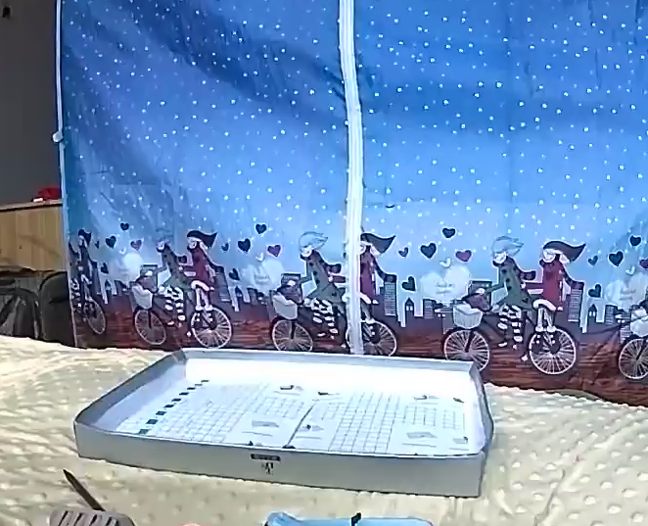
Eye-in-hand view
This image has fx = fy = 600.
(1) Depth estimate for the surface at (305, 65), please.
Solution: Depth: 121.0 centimetres.
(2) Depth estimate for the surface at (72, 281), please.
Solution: Depth: 148.0 centimetres.
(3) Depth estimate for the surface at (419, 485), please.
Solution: Depth: 42.0 centimetres.
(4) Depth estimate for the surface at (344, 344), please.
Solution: Depth: 124.0 centimetres.
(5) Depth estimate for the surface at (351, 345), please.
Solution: Depth: 123.7 centimetres.
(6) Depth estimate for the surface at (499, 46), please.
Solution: Depth: 110.0 centimetres.
